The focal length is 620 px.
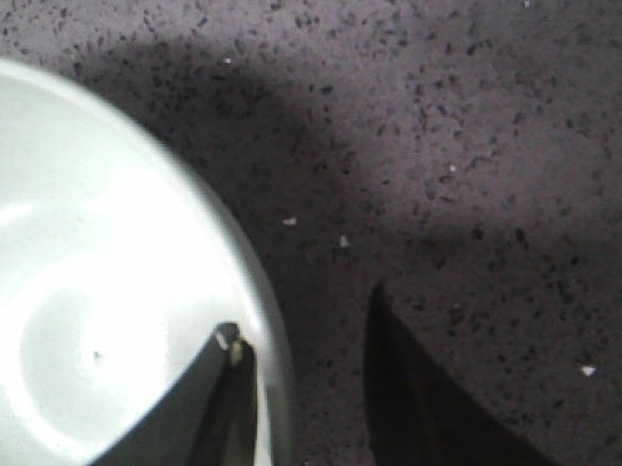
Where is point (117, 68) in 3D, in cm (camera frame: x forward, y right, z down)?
(16.0, -5.1, -4.4)

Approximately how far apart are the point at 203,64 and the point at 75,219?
5.2cm

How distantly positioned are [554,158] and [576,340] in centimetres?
4.0

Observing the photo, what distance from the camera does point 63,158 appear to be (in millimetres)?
142

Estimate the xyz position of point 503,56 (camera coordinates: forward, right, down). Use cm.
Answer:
(14.0, 4.4, -4.0)

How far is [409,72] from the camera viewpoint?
14.4 centimetres

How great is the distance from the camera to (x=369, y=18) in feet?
0.48

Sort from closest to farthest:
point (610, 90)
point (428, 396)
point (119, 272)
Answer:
point (428, 396), point (610, 90), point (119, 272)

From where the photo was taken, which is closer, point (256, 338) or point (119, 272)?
point (256, 338)

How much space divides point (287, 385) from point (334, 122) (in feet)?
0.24

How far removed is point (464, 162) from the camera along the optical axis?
14.2cm

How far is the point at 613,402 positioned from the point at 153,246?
11.0 centimetres

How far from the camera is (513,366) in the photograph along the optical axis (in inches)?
5.58

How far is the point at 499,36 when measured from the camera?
0.14m

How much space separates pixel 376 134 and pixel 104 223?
0.07 meters

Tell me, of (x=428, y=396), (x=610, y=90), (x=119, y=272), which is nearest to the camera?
(x=428, y=396)

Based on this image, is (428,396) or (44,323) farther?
(44,323)

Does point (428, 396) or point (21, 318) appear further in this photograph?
point (21, 318)

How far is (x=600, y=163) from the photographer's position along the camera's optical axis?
0.447 ft

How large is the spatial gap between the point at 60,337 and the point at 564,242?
0.418ft

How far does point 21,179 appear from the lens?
0.488ft

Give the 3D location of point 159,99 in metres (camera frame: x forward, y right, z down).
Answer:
(0.158, -0.039, -0.035)

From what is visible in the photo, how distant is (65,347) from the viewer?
0.539 feet
